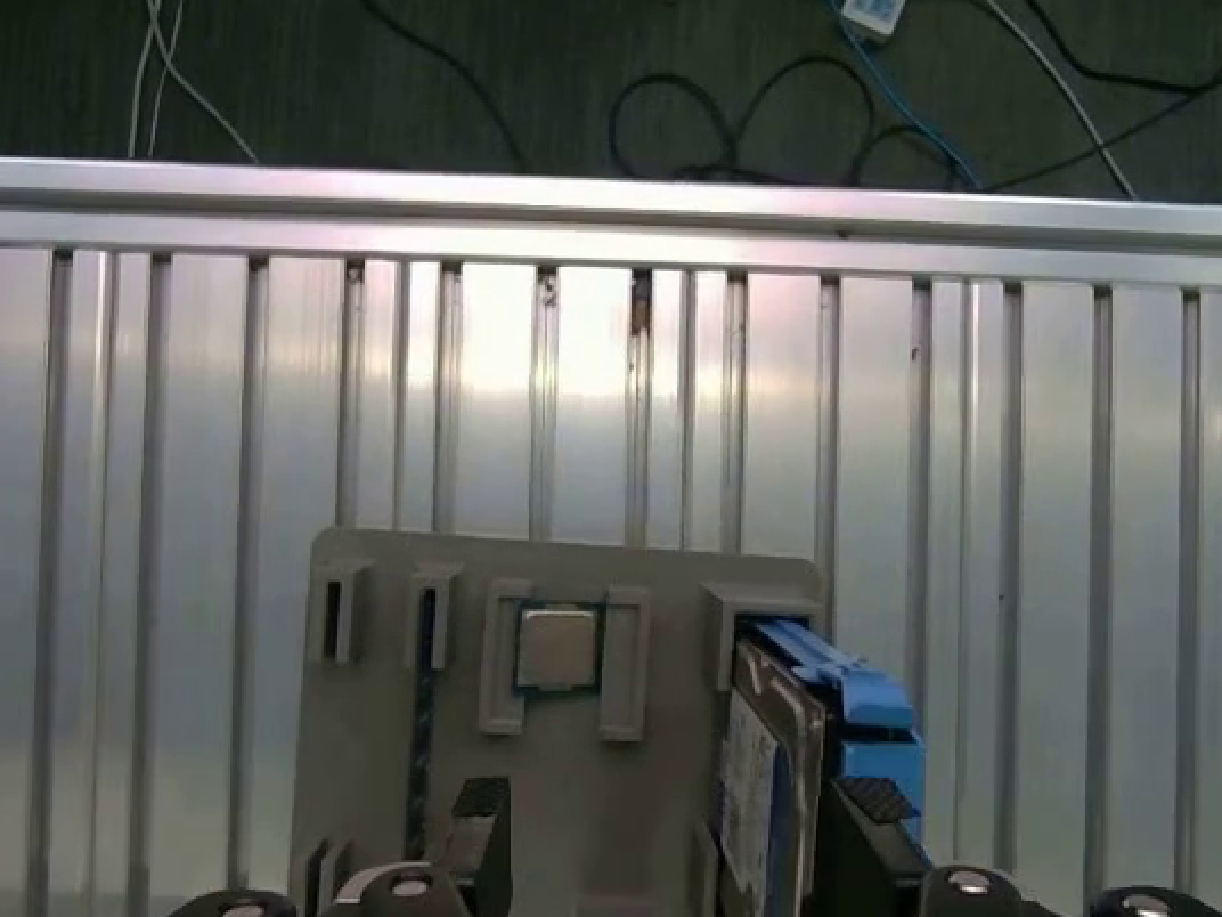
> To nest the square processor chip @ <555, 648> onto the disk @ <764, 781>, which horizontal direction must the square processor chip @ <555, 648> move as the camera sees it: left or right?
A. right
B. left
A
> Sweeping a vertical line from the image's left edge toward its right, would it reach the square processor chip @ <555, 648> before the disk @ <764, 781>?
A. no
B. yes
B
